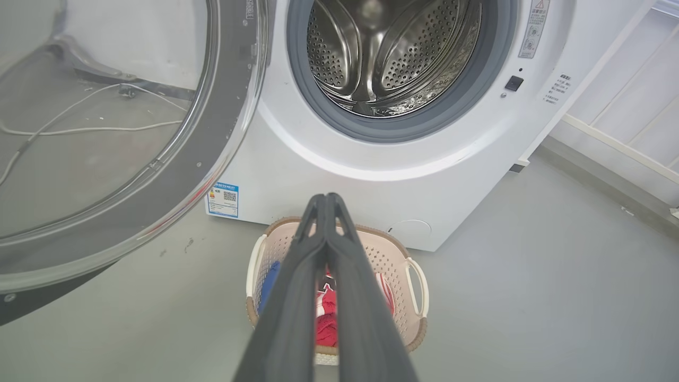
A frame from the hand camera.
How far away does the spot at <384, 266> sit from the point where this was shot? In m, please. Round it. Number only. 0.57
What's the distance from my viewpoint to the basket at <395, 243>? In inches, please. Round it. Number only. 22
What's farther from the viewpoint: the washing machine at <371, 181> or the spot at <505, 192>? spot at <505, 192>
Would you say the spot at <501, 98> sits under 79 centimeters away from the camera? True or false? true
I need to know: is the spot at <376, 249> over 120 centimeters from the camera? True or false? false
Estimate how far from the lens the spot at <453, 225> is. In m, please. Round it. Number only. 0.65
